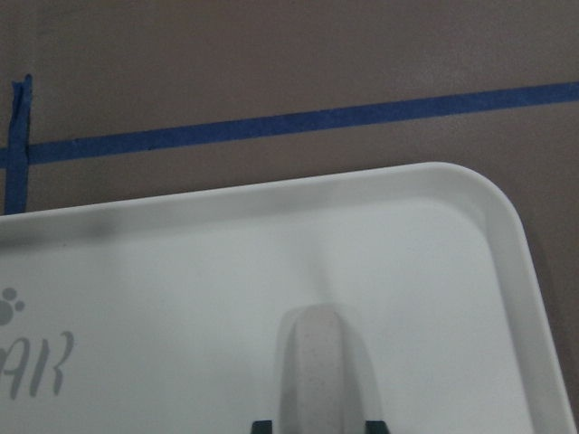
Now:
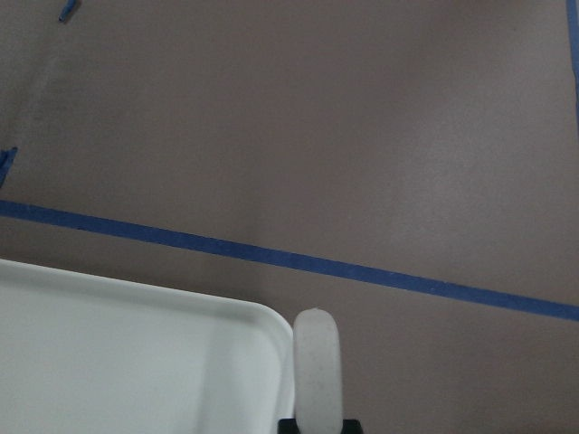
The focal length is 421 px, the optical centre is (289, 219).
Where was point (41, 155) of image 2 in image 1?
[64, 74]
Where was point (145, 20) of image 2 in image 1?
out of view
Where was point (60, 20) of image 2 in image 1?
out of view
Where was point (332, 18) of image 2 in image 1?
out of view
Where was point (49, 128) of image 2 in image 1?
[62, 40]
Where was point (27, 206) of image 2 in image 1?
[72, 141]
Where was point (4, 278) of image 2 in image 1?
[79, 236]
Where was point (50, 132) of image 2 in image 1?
[64, 44]
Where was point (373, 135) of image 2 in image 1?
out of view
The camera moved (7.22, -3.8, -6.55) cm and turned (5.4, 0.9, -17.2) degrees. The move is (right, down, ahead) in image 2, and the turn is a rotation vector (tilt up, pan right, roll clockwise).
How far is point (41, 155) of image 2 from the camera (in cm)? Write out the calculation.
In image 1: (64, 74)
Lens distortion: small
Corrected for the turn = (64, 74) rotated by (-5.4, -0.9, 17.2) degrees = (109, 57)
Shift in y = 57 - 155 = -98 px
Pixels from centre = 57 - 219 = -162 px
Depth = (focal length * move down - pixels from centre * move ahead) / shift = (421 * (-3.8) - (-162) * (-6.55)) / (-98) = (-1599.8 - 1061.1) / (-98) = -2660.9 / (-98) = 27.2 cm
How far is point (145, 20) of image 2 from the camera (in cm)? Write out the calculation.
In image 1: out of view, so can't triangulate
Estimated depth ~ 31.2 cm
